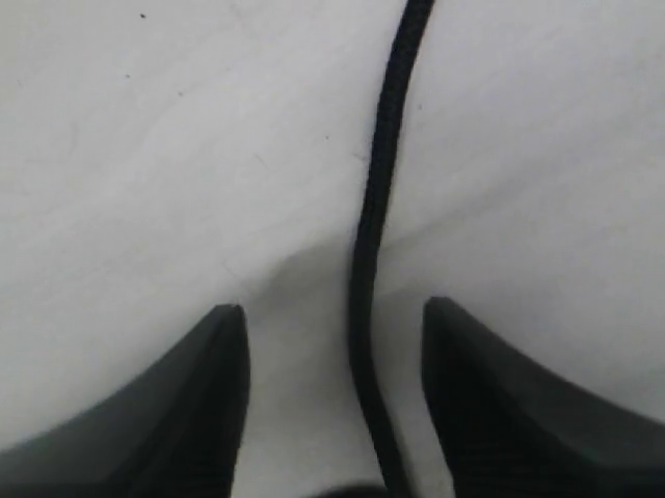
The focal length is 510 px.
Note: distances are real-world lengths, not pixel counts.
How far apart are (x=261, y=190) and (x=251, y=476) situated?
0.09 metres

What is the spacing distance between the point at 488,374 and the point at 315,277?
0.215 ft

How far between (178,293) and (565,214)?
0.11 m

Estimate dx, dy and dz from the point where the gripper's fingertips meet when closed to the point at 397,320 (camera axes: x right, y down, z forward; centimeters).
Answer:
(1.6, -0.6, 1.9)

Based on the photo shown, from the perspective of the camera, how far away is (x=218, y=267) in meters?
0.15

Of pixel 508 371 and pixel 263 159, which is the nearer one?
pixel 508 371

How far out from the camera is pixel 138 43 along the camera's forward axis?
0.14m

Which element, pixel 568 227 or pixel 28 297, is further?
pixel 28 297

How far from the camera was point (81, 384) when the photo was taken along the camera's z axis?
0.16 meters

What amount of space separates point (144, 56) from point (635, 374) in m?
0.15

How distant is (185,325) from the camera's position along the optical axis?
0.494 ft

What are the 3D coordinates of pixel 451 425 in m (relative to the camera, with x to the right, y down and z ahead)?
(0.024, 0.040, 0.102)

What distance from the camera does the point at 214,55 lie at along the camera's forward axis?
137mm

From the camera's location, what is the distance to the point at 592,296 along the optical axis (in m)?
0.13

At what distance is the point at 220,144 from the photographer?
140 millimetres

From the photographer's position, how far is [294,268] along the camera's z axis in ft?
0.47

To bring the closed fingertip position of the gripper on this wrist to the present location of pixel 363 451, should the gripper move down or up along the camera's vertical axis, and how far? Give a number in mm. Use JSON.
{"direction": "down", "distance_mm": 32}

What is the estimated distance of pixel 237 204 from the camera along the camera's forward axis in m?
0.14

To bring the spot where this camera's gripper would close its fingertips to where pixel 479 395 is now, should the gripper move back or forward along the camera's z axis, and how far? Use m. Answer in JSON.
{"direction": "back", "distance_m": 0.033}

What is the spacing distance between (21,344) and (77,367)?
0.78 inches

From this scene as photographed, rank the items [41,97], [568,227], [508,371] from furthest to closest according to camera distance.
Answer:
[41,97] > [568,227] > [508,371]

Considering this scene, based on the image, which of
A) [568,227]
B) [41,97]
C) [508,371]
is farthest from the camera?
[41,97]

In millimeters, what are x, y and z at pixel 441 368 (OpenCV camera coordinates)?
(23, 30, 107)

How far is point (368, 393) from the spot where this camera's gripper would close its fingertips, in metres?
0.03

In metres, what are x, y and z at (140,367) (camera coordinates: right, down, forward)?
(-0.057, 0.043, 0.155)

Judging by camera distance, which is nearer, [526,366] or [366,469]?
[526,366]
